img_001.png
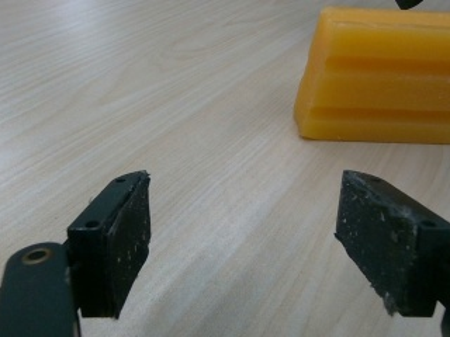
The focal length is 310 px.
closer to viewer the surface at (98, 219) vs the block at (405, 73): the surface at (98, 219)
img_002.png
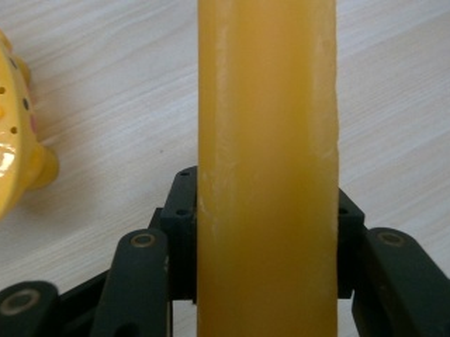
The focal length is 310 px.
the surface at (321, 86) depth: 2.6 in
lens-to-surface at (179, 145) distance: 8.0 in
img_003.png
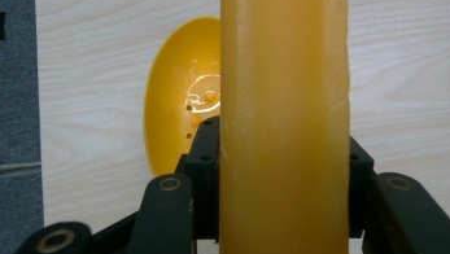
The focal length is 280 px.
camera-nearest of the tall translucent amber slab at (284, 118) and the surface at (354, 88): the tall translucent amber slab at (284, 118)
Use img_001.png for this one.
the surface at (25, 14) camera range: 11.5 in
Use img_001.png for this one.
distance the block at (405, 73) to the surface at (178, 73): 6.2 in
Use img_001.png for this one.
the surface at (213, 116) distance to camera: 8.1 in
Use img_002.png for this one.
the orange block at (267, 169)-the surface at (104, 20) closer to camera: the orange block at (267, 169)
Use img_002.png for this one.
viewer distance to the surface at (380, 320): 2.5 in
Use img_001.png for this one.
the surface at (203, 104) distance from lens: 8.5 in
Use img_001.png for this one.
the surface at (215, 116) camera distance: 8.2 in
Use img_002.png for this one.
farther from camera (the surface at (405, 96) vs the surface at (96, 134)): the surface at (405, 96)
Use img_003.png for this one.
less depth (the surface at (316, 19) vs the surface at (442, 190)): the surface at (316, 19)
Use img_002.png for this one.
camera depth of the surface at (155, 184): 7.9 in
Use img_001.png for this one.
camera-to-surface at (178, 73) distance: 9.5 in
